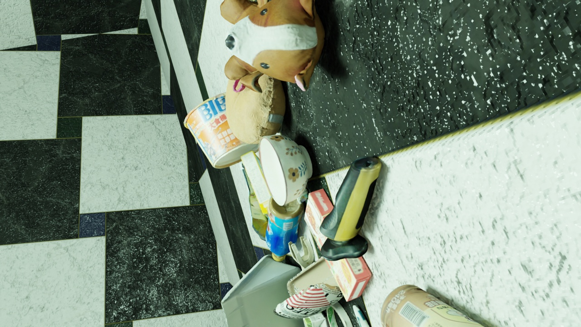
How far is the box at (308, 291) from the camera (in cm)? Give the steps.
Endpoints: (274, 313), (333, 277)
Physical size ~ 11.5 cm
Apparent size = sqrt((333 - 274)**2 + (313 - 277)**2) = 69 px
Focal length ~ 420 px
Depth = focal length * physical size / apparent size = 420 * 11.5 / 69 = 70.0 cm
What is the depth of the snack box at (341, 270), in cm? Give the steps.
Endpoints: (310, 192), (362, 293)
Physical size ~ 16.8 cm
Apparent size = sqrt((362 - 310)**2 + (293 - 192)**2) = 114 px
Depth = focal length * physical size / apparent size = 420 * 16.8 / 114 = 61.9 cm
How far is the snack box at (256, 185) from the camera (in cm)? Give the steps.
Endpoints: (246, 152), (268, 213)
Physical size ~ 13.4 cm
Apparent size = sqrt((268 - 246)**2 + (213 - 152)**2) = 65 px
Depth = focal length * physical size / apparent size = 420 * 13.4 / 65 = 86.6 cm
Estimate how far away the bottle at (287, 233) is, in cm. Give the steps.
Endpoints: (286, 204), (281, 261)
Physical size ~ 11.2 cm
Apparent size = sqrt((286 - 281)**2 + (261 - 204)**2) = 57 px
Depth = focal length * physical size / apparent size = 420 * 11.2 / 57 = 82.5 cm
